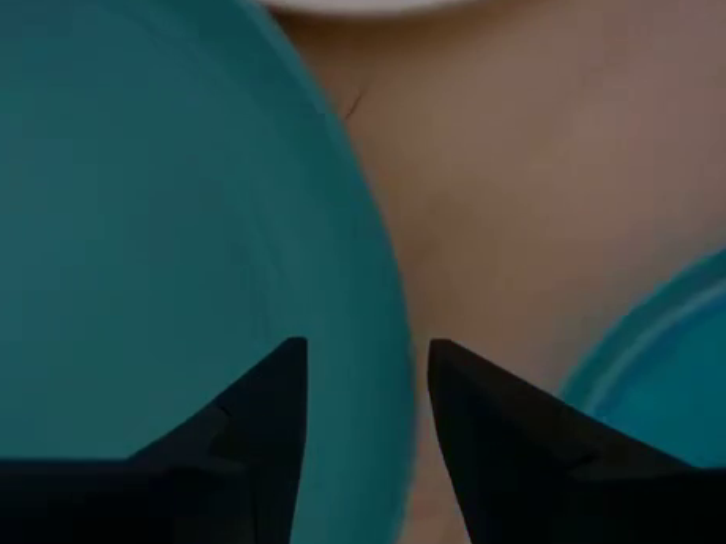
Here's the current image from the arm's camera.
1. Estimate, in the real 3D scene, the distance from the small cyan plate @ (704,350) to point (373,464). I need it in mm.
I get 92 mm.
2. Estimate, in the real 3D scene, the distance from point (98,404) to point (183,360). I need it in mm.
I get 30 mm.
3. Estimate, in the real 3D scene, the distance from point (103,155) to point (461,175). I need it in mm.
I get 92 mm.
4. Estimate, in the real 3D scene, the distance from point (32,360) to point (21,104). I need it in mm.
I get 70 mm.
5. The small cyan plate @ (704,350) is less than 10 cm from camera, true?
No
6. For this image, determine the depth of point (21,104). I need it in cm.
About 12.6 cm.
